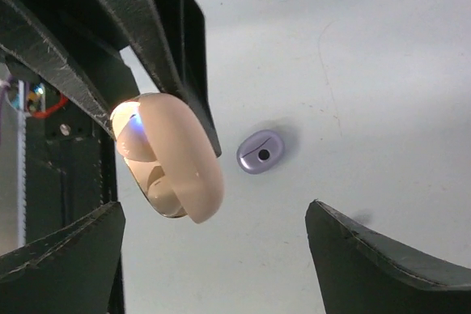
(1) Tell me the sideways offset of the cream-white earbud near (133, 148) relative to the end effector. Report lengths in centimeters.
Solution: left 3.1
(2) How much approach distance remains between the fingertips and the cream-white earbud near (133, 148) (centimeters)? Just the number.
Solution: 0.8
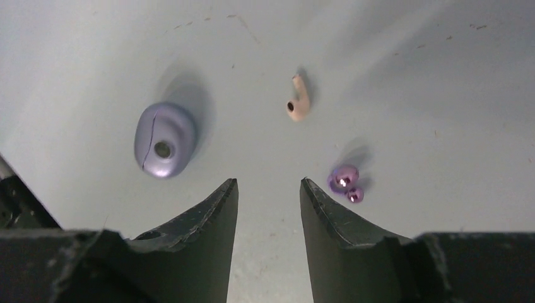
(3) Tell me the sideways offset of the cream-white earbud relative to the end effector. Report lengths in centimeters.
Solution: right 2.0
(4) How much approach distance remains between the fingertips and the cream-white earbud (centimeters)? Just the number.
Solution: 6.4
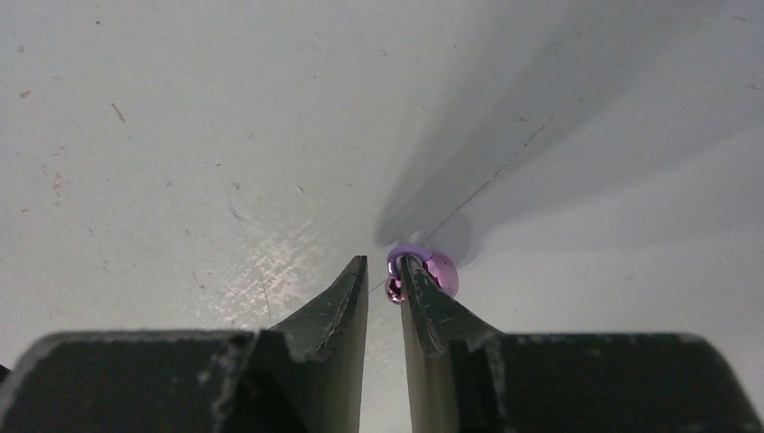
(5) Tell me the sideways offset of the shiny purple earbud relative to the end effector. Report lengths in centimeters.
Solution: right 2.1
